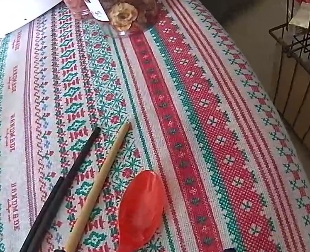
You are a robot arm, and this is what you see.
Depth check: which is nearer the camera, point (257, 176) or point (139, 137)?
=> Point (257, 176) is nearer.
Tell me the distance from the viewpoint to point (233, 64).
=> 184 mm.
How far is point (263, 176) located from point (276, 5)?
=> Somewhere around 689 mm.
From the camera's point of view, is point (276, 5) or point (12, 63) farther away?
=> Point (276, 5) is deeper.
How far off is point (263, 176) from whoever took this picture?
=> Somewhere near 137 mm.
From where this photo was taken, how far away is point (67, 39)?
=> About 249 mm from the camera.
